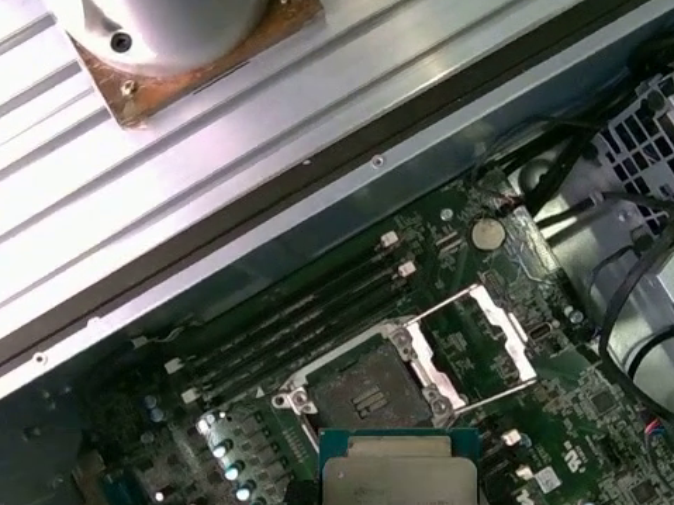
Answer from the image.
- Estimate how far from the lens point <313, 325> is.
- Its depth is about 34.0 cm.
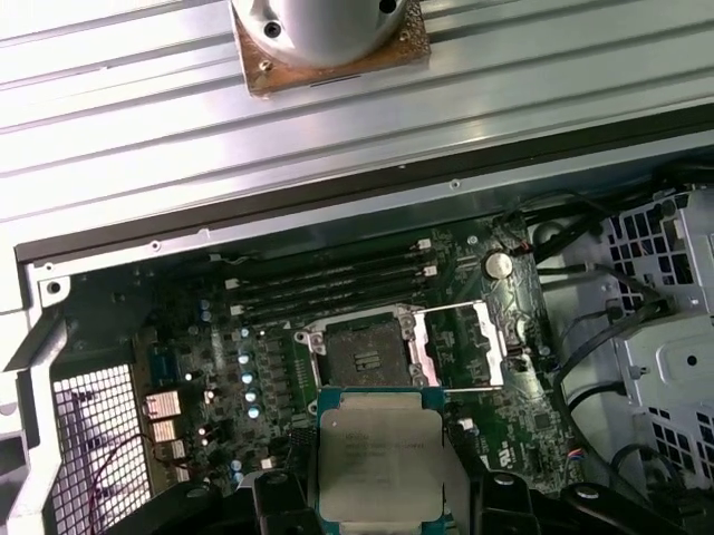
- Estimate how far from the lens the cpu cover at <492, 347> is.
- Its depth is about 29.5 cm.
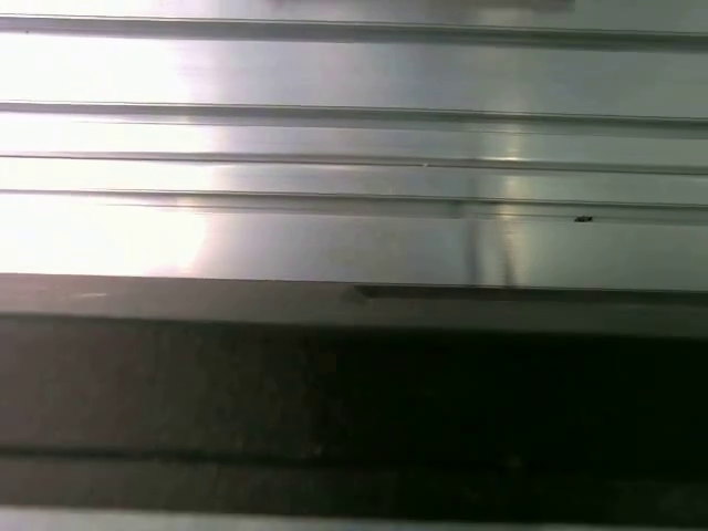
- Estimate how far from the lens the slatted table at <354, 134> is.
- Its depth is about 20.3 cm.
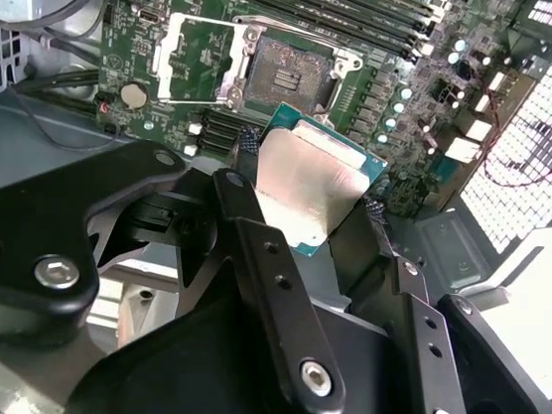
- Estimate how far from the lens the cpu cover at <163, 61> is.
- Its depth is about 26.0 cm.
